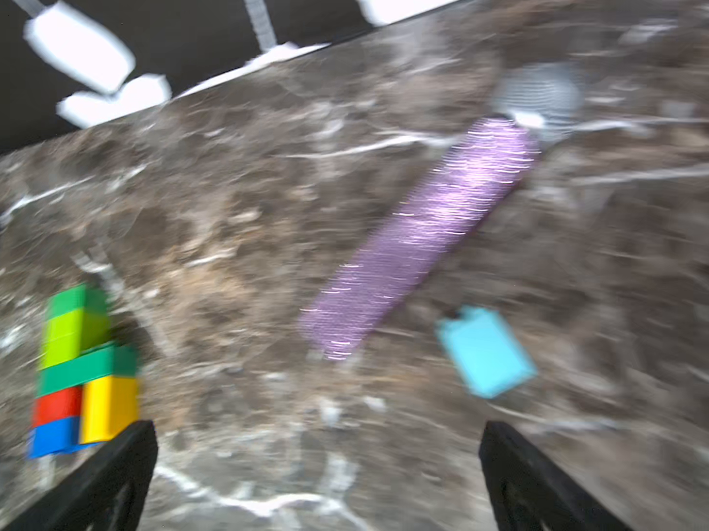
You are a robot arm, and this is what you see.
Q1. Moving from the green brick @ (108, 360) to the glittery purple microphone, does the horizontal pixel coordinate increase?
A. no
B. yes
A1. B. yes

Q2. If the image were flipped so that left becomes right, which side of the glittery purple microphone would the green brick @ (108, 360) be on, left or right?
A. left
B. right
A2. B. right

